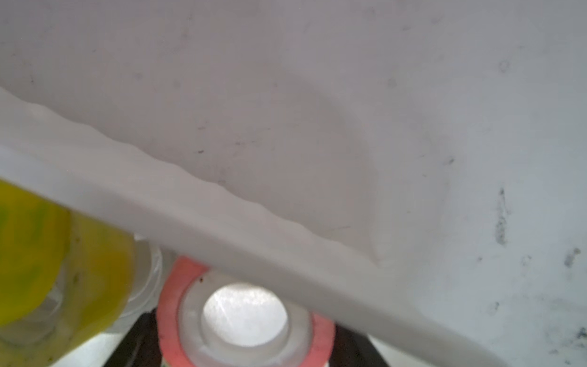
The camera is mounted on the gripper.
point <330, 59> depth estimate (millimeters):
114
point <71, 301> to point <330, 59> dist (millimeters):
104
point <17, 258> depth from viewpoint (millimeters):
60
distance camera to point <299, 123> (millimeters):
118
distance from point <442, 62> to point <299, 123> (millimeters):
55
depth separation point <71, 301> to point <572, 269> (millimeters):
79
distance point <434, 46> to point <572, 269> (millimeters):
103
